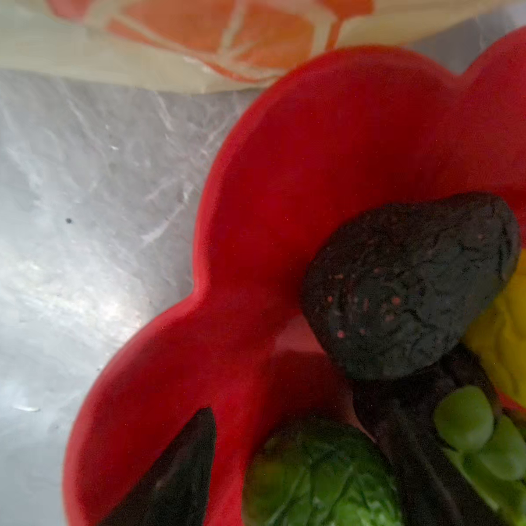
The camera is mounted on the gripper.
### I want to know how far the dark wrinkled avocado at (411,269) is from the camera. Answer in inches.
3.5 in

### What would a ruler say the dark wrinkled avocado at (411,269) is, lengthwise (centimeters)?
7.9 cm

